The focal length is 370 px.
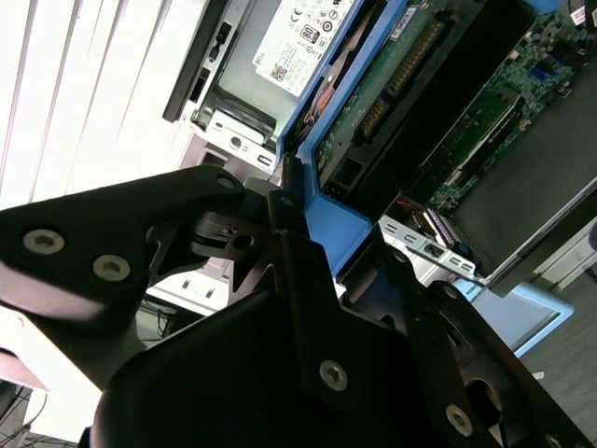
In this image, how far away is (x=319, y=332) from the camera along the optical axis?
72 millimetres

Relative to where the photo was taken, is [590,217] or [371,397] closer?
[371,397]

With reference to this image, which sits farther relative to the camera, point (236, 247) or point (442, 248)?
point (442, 248)

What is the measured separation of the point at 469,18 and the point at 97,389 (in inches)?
4.97

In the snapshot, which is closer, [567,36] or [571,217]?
[571,217]

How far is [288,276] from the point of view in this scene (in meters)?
0.083

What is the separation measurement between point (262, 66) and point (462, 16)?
18.8 cm

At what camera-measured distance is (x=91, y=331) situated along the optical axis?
6.5 centimetres

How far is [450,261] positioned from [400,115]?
0.864 feet

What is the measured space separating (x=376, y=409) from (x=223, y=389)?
0.095 ft

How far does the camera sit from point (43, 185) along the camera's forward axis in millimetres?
487

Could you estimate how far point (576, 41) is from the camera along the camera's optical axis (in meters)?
0.383

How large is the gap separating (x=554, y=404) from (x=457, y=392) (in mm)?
36

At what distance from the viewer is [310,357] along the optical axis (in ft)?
0.217

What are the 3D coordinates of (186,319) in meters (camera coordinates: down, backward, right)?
(0.357, -1.344, -0.407)

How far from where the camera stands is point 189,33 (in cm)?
39.6

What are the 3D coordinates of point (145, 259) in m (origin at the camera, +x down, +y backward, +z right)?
(0.007, -0.074, -0.030)

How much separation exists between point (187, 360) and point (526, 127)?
500mm

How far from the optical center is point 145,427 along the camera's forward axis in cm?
5.1

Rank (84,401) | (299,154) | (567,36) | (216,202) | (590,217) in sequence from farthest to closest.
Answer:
(567,36) → (590,217) → (299,154) → (216,202) → (84,401)

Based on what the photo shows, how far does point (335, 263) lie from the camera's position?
0.446 ft

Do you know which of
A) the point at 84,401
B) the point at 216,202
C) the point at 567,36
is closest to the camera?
the point at 84,401

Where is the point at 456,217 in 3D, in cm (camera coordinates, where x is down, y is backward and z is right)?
(-0.5, -48.1, 20.8)
